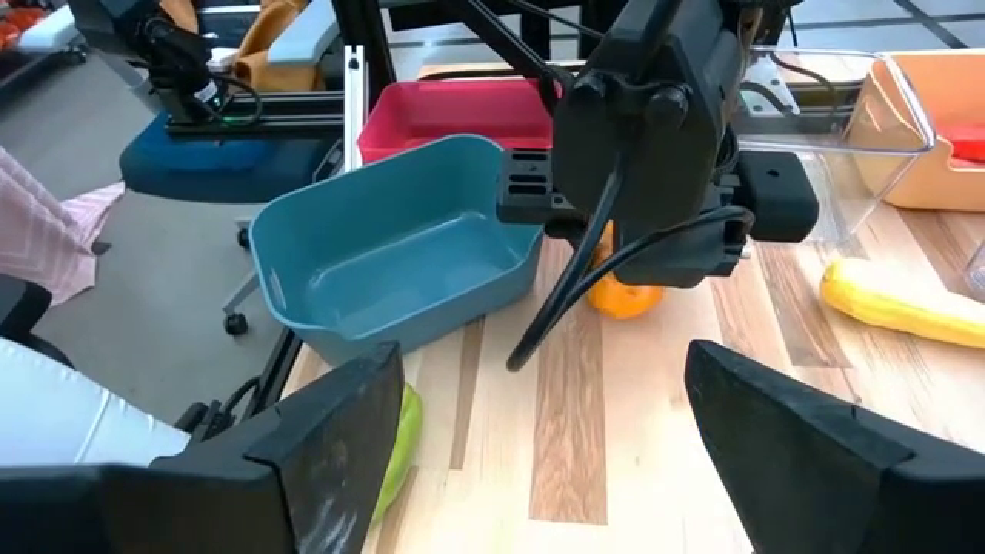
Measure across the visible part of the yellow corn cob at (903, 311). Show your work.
Real span ≈ 3.4 cm
Edges: (897, 329), (914, 283)
Span in pixels = √((914 - 897)² + (329 - 283)²) = 49 px
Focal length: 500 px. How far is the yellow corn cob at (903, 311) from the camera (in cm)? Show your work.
Depth = focal length · real span / span in pixels = 500 · 3.4 / 49 = 34.7 cm
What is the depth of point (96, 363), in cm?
145.4
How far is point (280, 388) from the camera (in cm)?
37.0
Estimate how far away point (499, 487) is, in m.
0.31
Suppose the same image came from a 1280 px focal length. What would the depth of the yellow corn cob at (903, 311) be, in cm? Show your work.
Depth = focal length · real span / span in pixels = 1280 · 3.4 / 49 = 88.8 cm
